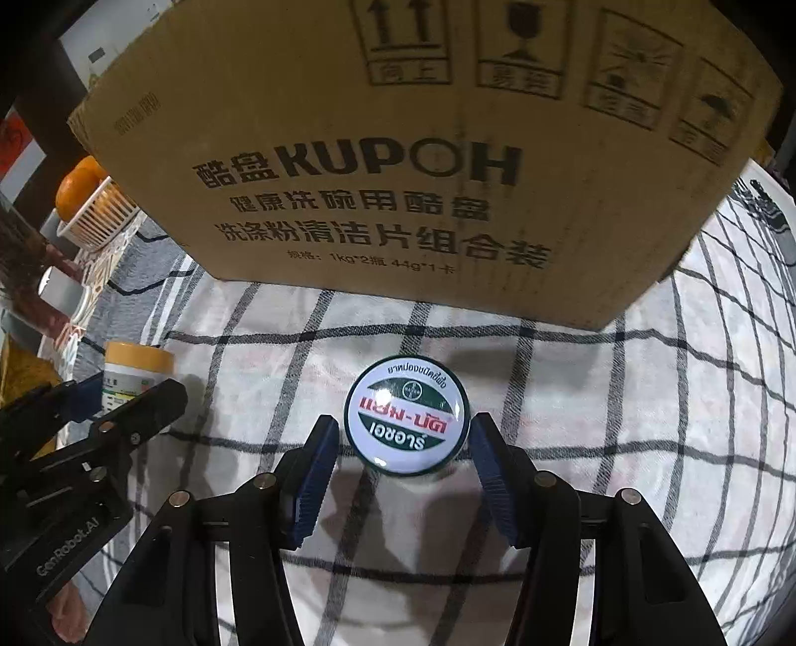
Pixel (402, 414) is 0.02 m above the table.
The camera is 0.13 m above the table.
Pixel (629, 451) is 0.00 m above the table.
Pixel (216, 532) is 0.06 m above the table.
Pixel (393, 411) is 0.02 m above the table.
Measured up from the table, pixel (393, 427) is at 0.02 m.
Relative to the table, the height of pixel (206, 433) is 0.00 m.
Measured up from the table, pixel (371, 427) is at 0.02 m.
